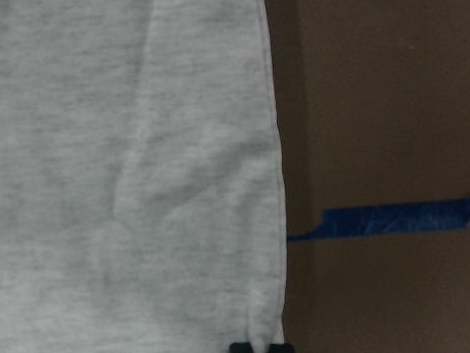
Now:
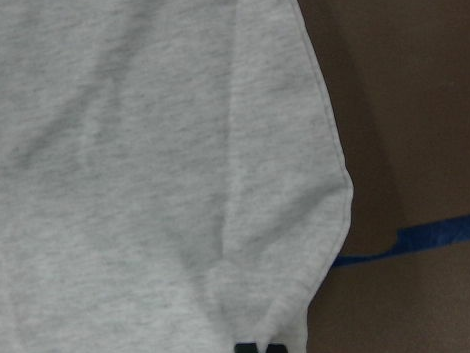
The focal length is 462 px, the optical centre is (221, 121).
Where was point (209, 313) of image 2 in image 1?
[86, 281]
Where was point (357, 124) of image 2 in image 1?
[298, 79]
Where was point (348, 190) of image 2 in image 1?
[277, 152]
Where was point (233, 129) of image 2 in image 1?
[147, 61]
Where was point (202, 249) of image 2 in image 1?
[88, 203]
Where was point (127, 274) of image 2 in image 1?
out of view
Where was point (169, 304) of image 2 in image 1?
[39, 264]
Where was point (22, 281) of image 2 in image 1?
out of view
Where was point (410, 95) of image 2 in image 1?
[365, 54]
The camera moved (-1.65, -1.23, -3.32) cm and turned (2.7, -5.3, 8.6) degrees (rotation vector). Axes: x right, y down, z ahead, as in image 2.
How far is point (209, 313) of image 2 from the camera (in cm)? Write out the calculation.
In image 1: (86, 281)
Lens distortion: small
With the camera's turn undone = (86, 281) rotated by (-2.7, 5.3, -8.6) degrees = (156, 318)
Shift in x = 156 - 209 = -53 px
Pixels from centre = 156 - 221 = -65 px
Depth = (focal length * move right - pixels from centre * move ahead) / shift = (462 * (-1.65) - (-65) * (-3.32)) / (-53) = (-762.3 - 215.8) / (-53) = -978.1 / (-53) = 18.5 cm
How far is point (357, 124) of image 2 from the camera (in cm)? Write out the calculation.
In image 1: (298, 79)
Lens distortion: small
With the camera's turn undone = (298, 79) rotated by (-2.7, 5.3, -8.6) degrees = (337, 86)
Shift in y = 86 - 124 = -38 px
Pixels from centre = 86 - 121 = -35 px
Depth = (focal length * move down - pixels from centre * move ahead) / shift = (462 * (-1.23) - (-35) * (-3.32)) / (-38) = (-568.26 - 116.2) / (-38) = -684.46 / (-38) = 18.0 cm
